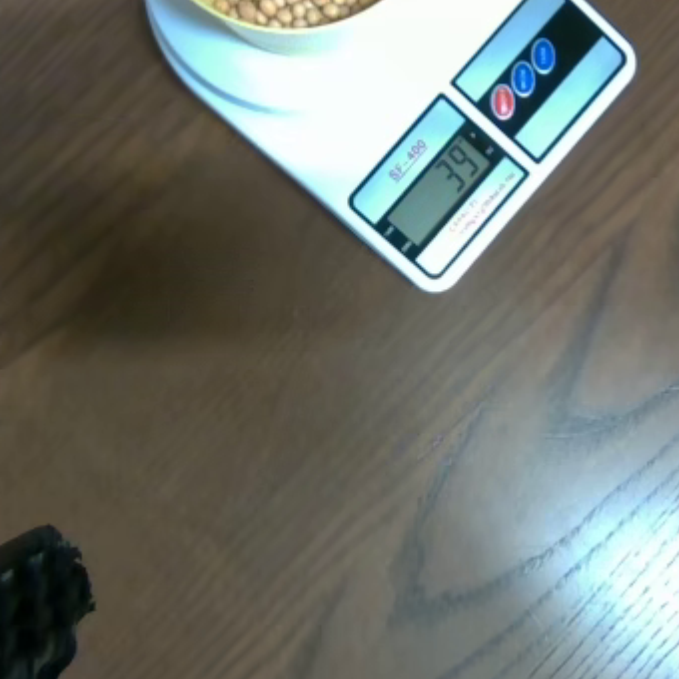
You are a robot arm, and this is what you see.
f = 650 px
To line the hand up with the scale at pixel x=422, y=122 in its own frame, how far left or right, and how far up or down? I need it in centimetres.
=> right by 1.5, up by 3.4
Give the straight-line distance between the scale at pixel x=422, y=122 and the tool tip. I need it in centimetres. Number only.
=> 24.4
